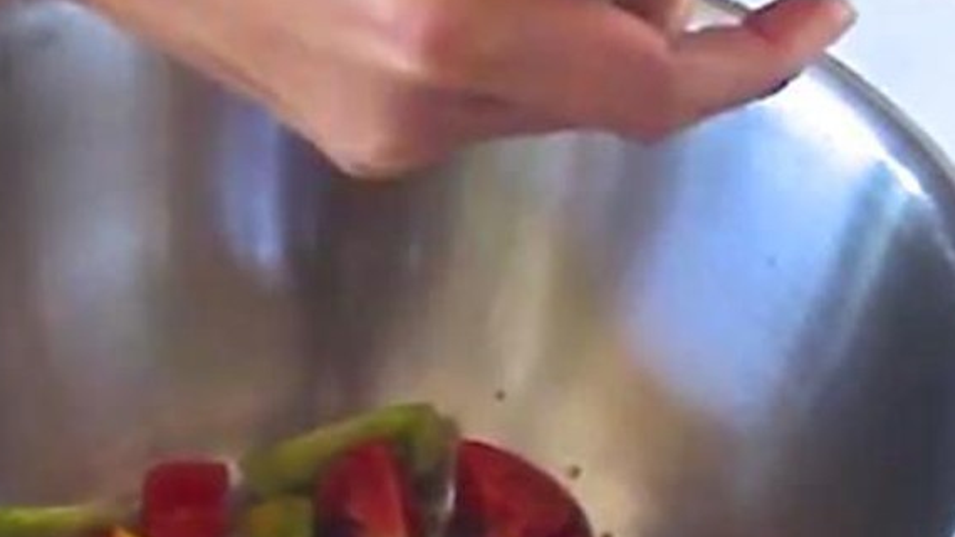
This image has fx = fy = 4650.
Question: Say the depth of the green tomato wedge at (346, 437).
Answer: 38.9 inches

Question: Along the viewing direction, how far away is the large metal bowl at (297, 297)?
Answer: 40.9 inches

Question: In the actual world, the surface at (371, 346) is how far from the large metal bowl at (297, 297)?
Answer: 0.8 inches

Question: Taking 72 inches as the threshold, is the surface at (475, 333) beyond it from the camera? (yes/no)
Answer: No

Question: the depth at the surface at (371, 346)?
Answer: 40.9 inches

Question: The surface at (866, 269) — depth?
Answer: 38.6 inches

